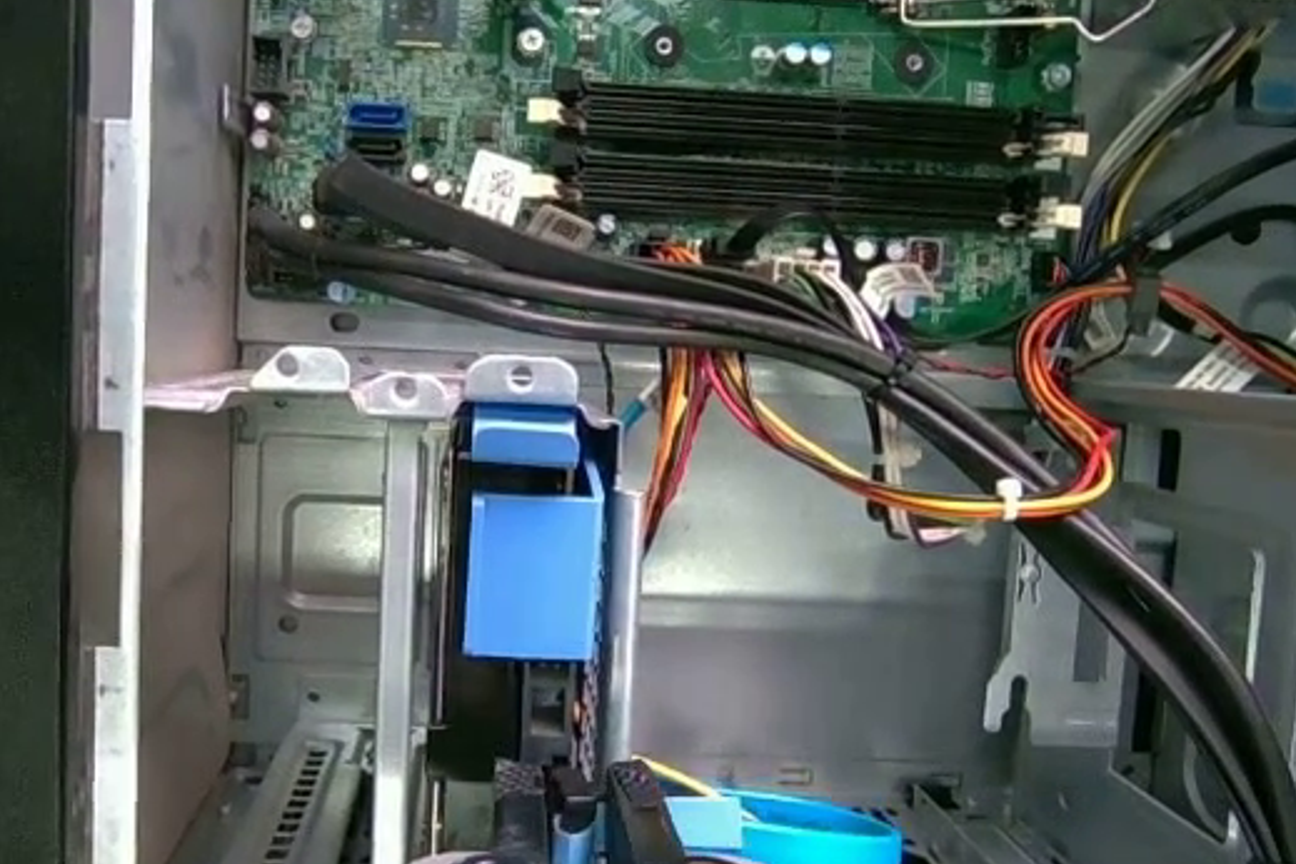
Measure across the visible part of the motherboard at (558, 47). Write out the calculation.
Real size ~ 24.2 cm
Opposite edges: (249, 34), (1075, 71)
Size in the image = sqrt((1075 - 249)**2 + (71 - 34)**2) = 827 px
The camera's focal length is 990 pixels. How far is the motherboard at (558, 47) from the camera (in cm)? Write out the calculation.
Distance = focal length * real size / size in the image = 990 * 24.2 / 827 = 29.0 cm
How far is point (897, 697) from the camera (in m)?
0.322
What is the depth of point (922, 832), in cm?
29.5
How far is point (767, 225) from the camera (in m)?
0.262
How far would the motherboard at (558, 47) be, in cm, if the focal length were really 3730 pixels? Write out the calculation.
Distance = focal length * real size / size in the image = 3730 * 24.2 / 827 = 109.1 cm
